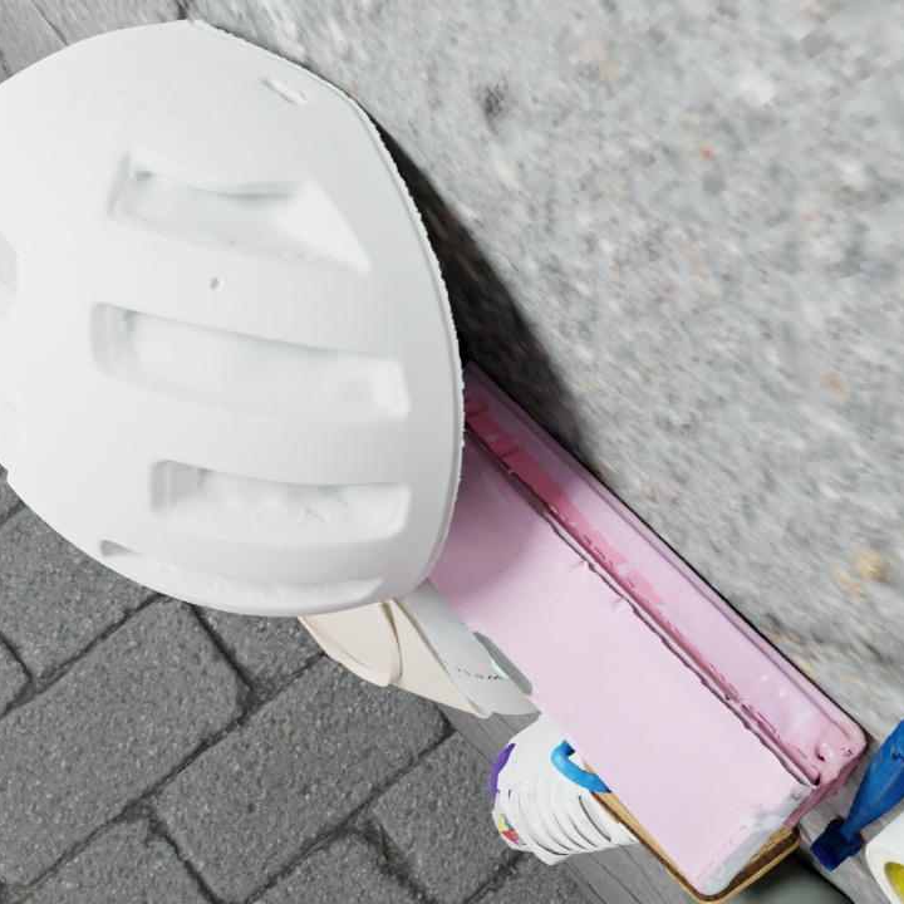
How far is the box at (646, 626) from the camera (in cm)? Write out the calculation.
Edges: (463, 373), (855, 765)
Physical span ≈ 22.9 cm
Span in the image = √((855 − 463)² + (765 − 373)²) = 554 px
Focal length ≈ 1150 px
Distance from the camera = focal length × physical span / span in the image = 1150 × 22.9 / 554 = 47.5 cm
